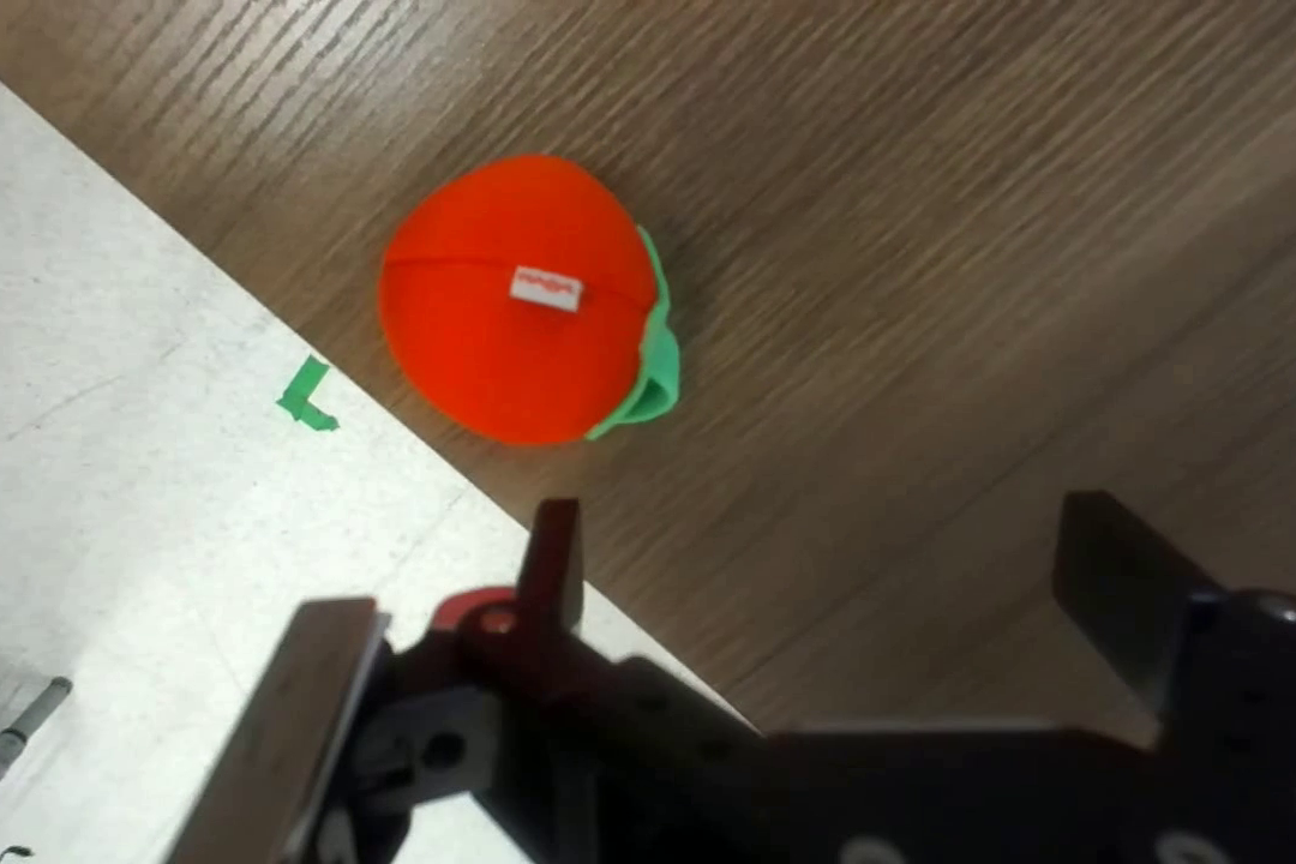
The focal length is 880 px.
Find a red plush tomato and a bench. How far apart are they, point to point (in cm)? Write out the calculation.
Red plush tomato: pixel (508, 335), depth: about 14.7 cm
Bench: pixel (927, 301), depth: about 19.4 cm
Gap in the image plane: about 8.4 cm
Depth gap = 19.4 - 14.7 = 4.7 cm
Distance = sqrt(gap in the image plane^2 + depth gap^2) = sqrt(8.4^2 + 4.7^2) = 9.6 cm
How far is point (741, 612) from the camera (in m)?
0.223
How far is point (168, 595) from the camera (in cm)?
105.6
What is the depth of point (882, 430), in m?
0.205
